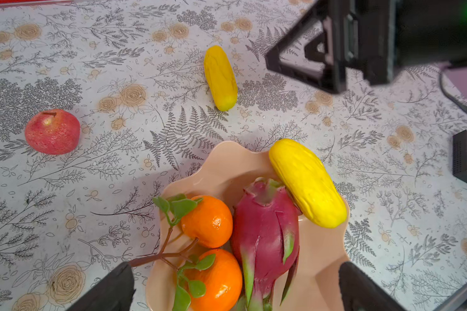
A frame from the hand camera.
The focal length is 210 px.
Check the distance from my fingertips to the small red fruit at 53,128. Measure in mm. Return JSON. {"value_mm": 307}
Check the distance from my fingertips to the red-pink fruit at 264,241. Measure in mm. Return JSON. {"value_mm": 135}
